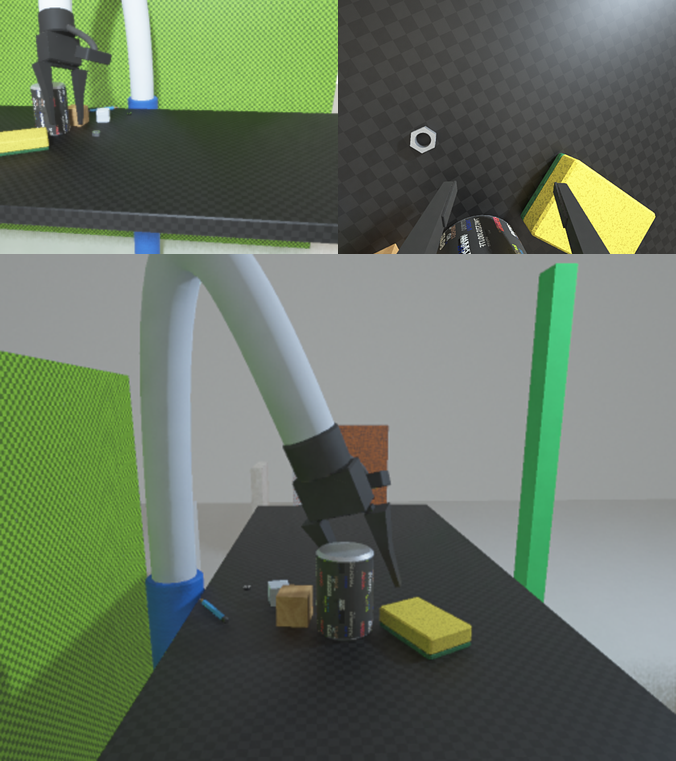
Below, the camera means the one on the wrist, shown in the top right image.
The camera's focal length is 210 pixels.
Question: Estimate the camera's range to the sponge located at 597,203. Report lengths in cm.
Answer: The sponge located at 597,203 sits about 16.9 cm away.

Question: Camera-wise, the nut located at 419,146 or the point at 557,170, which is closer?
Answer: It looks like the nut located at 419,146 is nearer.

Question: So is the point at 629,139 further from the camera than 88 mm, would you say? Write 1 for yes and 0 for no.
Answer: 1

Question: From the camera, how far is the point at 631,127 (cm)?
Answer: That's 20.5 cm.

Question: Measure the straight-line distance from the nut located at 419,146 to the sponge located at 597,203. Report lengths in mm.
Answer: Estimated: 145 mm.

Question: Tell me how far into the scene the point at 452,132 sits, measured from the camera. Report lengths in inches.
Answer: Its depth is about 6.3 in.

